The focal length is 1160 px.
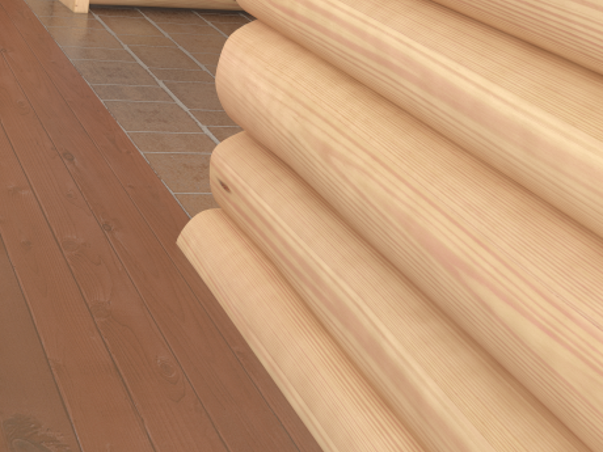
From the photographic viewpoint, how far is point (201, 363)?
350 cm

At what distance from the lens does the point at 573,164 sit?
7.57 feet

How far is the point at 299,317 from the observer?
3.55 meters

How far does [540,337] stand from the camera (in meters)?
2.35

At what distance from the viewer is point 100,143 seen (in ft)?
17.3

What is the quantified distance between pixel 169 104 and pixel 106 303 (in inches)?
97.2

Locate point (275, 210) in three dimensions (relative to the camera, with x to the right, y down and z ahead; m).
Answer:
(-0.08, -0.05, 3.70)

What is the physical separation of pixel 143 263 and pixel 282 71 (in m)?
0.91

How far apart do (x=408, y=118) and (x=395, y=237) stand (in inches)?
14.9

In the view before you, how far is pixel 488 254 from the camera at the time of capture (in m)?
2.56

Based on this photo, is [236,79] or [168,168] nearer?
[236,79]

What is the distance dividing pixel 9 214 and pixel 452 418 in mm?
2213

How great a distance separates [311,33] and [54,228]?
54.6 inches

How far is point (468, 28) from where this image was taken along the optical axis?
281cm

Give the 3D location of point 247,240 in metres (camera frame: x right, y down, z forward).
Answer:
(-0.19, 0.05, 4.05)

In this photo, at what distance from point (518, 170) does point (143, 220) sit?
7.34 ft

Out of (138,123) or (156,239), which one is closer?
(156,239)

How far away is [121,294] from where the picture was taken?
12.6 ft

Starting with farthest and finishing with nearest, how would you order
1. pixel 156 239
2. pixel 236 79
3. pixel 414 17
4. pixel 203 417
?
pixel 156 239 → pixel 236 79 → pixel 203 417 → pixel 414 17

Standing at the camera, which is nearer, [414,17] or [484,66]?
[484,66]

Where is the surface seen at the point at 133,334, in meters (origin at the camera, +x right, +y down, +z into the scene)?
(-0.52, 0.34, 3.59)

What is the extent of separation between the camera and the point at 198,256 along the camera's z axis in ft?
13.6

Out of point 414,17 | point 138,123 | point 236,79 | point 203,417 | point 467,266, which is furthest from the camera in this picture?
point 138,123
